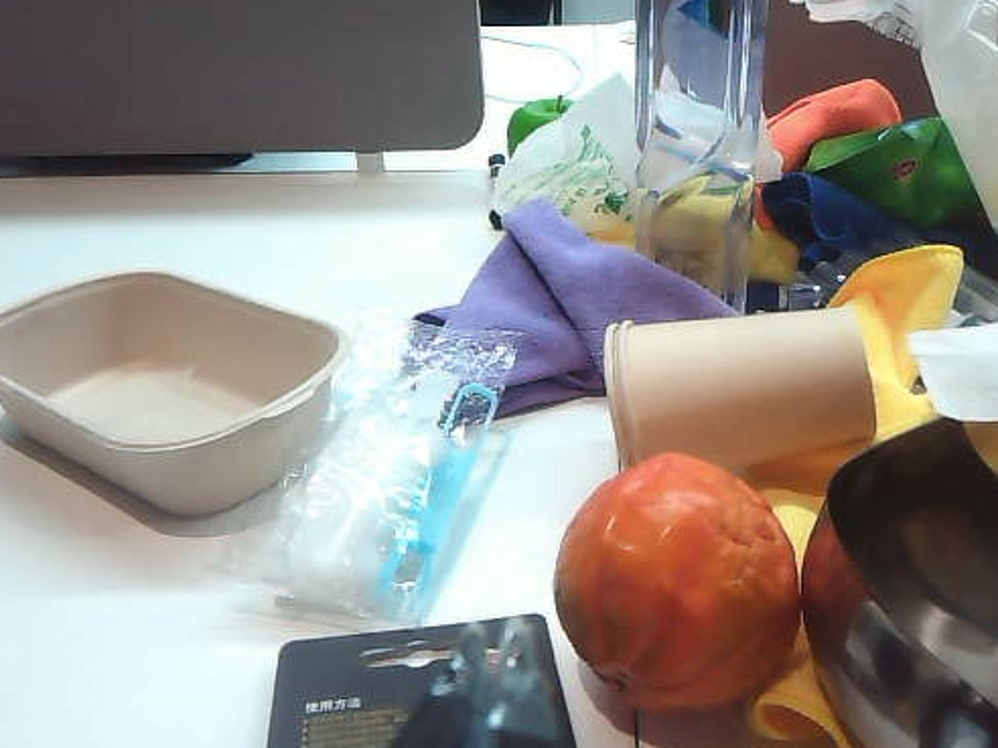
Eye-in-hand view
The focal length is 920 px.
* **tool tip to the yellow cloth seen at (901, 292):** 36.7 cm
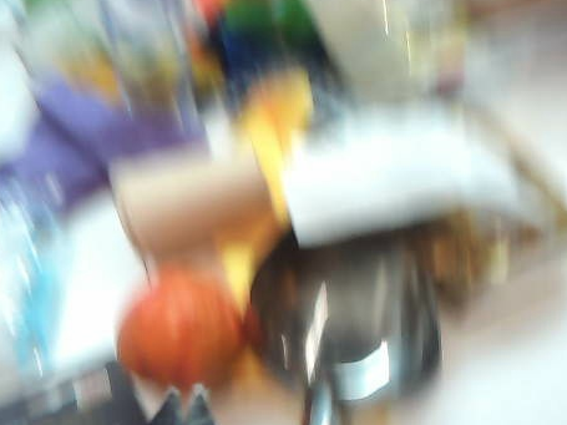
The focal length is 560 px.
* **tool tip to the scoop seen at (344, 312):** 26.7 cm
